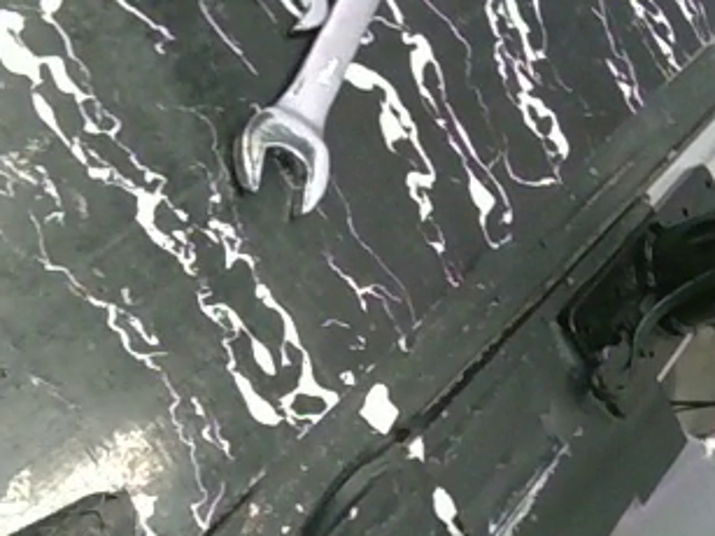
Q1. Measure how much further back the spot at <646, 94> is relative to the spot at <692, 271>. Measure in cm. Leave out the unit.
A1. 10.0

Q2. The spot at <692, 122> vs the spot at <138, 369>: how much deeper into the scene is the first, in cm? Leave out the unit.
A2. 31.1

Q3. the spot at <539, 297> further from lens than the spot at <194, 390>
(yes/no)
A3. Yes.

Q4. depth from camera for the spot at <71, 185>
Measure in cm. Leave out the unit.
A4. 37.6

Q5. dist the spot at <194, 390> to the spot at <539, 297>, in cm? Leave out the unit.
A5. 21.7

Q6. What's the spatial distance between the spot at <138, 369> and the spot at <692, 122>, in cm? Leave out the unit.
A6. 45.8

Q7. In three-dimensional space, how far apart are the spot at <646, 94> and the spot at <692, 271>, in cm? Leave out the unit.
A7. 15.0

